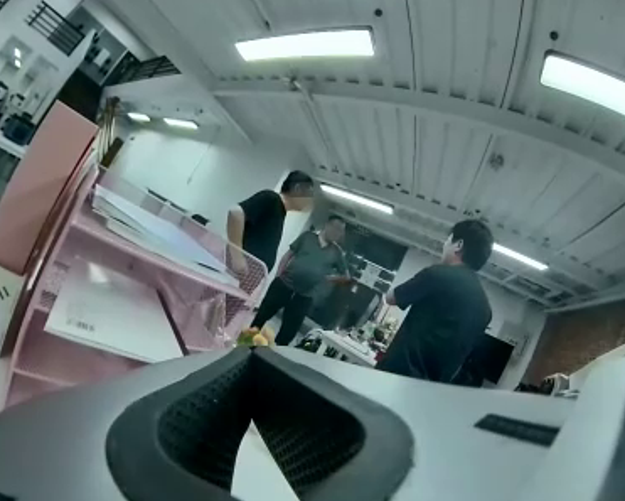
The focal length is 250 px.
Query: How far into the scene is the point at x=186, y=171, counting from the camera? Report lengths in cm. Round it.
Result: 381 centimeters
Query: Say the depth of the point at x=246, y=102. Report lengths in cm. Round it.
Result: 315 centimeters
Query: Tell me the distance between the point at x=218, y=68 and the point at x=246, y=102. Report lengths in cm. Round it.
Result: 63 centimeters
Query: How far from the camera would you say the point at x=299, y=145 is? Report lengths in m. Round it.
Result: 3.73 meters
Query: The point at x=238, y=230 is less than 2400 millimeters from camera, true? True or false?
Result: true
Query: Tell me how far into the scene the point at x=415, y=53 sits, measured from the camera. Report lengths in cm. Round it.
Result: 164 centimeters
